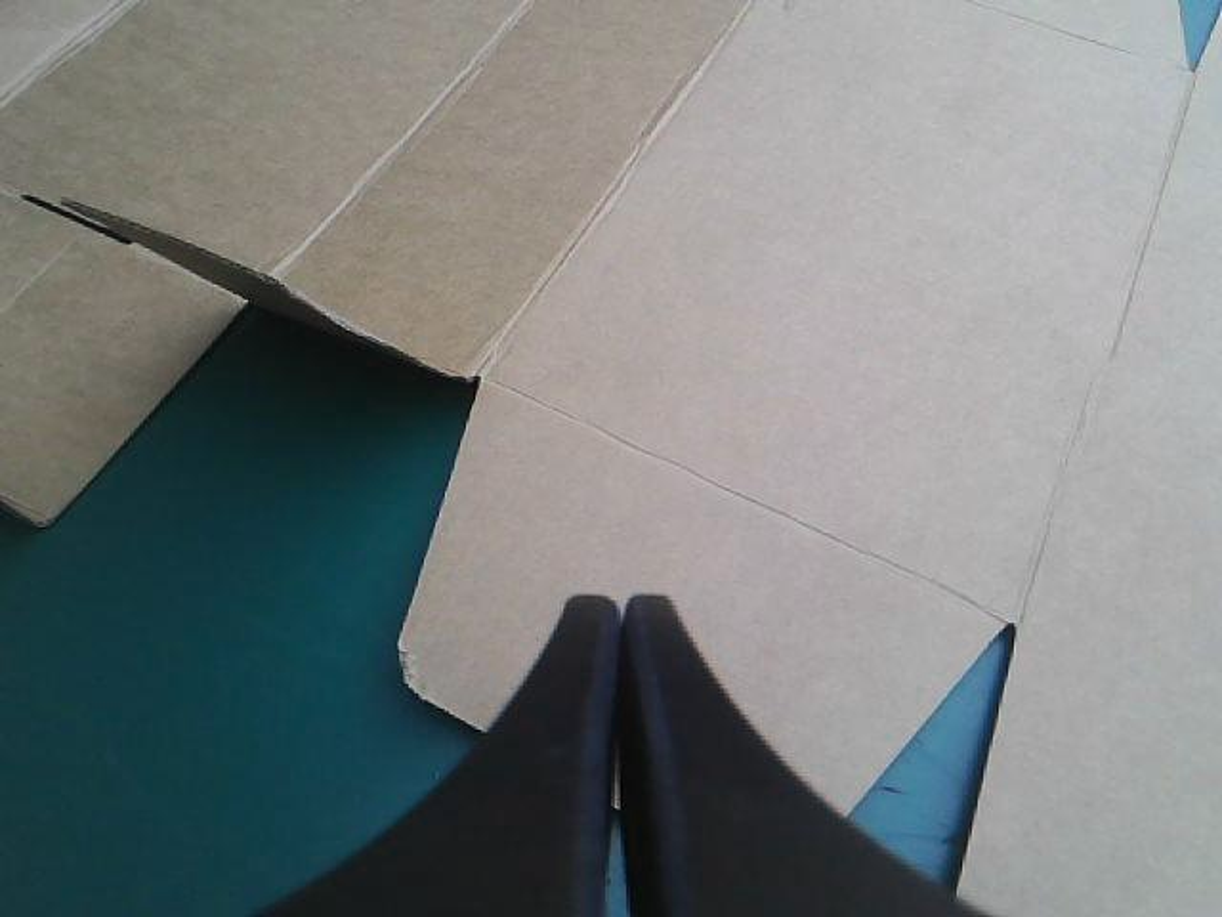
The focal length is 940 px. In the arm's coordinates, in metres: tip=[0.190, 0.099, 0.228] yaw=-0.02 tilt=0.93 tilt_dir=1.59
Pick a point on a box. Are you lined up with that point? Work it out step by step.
Box: at (821, 287)
Where the gripper would land if it went straight down: (638, 845)
Offset right in the picture ≈ 0.066 m
Offset up in the picture ≈ 0.184 m
Picture right, in the arm's axes = (cos(yaw), sin(yaw)) = (cos(-0.02), sin(-0.02)) = (1.000, -0.020)
Picture up, in the arm's axes = (-sin(yaw), cos(yaw)) = (0.020, 1.000)
Move = offset right × picture right + offset up × picture up = 0.066 × (1.000, -0.020) + 0.184 × (0.020, 1.000) = (0.070, 0.183) m
Goal = tip + move = (0.190, 0.099) + (0.070, 0.183) = (0.260, 0.282) m
Distance to move = √(0.070² + 0.183²) = 0.196 m
Lined up (within 0.02 m)? 0.196 ≥ 0.02, so no
